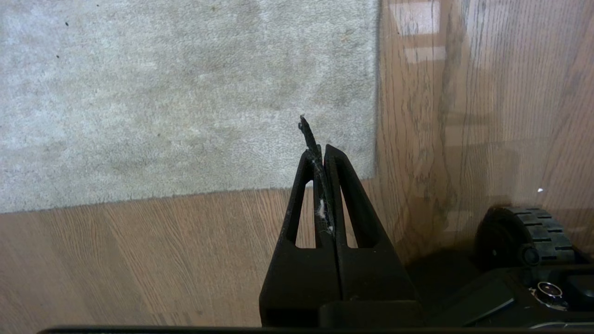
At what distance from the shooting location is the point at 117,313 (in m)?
0.65

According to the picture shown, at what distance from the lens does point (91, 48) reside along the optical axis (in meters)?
0.42

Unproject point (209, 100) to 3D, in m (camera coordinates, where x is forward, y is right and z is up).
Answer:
(0.449, -0.129, 0.100)

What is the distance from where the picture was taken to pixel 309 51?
416 mm

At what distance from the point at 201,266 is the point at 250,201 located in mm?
182

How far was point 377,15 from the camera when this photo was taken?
400 mm

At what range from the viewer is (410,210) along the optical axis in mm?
530

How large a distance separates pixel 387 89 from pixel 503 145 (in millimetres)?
216

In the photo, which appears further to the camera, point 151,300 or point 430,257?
point 151,300

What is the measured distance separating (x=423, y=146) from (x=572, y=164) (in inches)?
10.00

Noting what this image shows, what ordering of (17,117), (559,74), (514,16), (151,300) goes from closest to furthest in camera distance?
(514,16) < (559,74) < (17,117) < (151,300)

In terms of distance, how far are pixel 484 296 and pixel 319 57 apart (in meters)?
0.36

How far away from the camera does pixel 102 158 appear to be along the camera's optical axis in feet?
1.62

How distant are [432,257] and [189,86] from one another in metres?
0.52

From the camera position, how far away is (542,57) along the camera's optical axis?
16.74 inches

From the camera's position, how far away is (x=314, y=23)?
40.2cm

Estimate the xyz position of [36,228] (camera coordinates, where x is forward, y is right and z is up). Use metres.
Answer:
(0.567, -0.492, -0.116)

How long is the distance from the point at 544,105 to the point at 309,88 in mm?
358

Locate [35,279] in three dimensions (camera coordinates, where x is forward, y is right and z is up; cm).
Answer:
(61.7, -53.8, -23.2)

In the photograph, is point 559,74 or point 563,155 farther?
point 563,155

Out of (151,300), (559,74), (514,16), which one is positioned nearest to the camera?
(514,16)

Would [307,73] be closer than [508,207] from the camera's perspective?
Yes

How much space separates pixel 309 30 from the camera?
15.96 inches
